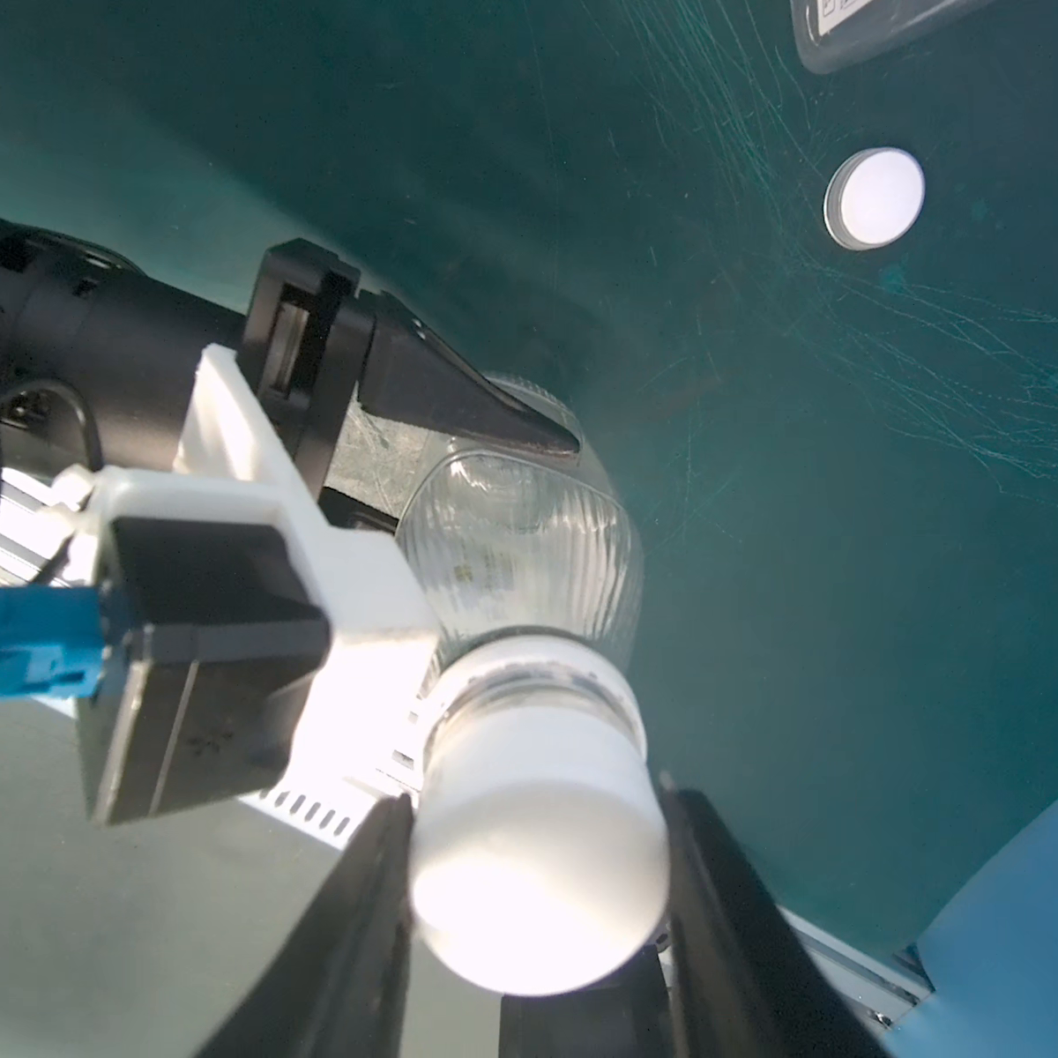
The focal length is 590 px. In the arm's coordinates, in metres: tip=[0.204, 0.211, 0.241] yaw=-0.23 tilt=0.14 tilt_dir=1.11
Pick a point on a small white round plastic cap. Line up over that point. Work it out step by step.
Small white round plastic cap: at (872, 204)
Where the gripper would land: (516, 447)
Error right in the image ≈ 0.164 m
Error up in the image ≈ 0.109 m
Image right, in the arm's axes = (cos(yaw), sin(yaw)) = (cos(-0.23), sin(-0.23)) = (0.974, -0.228)
Image up, in the arm's axes = (-sin(yaw), cos(yaw)) = (0.228, 0.974)
Move = error right × image right + error up × image up = 0.164 × (0.974, -0.228) + 0.109 × (0.228, 0.974) = (0.185, 0.069) m
Goal = tip + move = (0.204, 0.211) + (0.185, 0.069) = (0.389, 0.280) m
Length of the move = √(0.185² + 0.069²) = 0.197 m
Lined up already (within 0.02 m)? 0.197 ≥ 0.02, so no
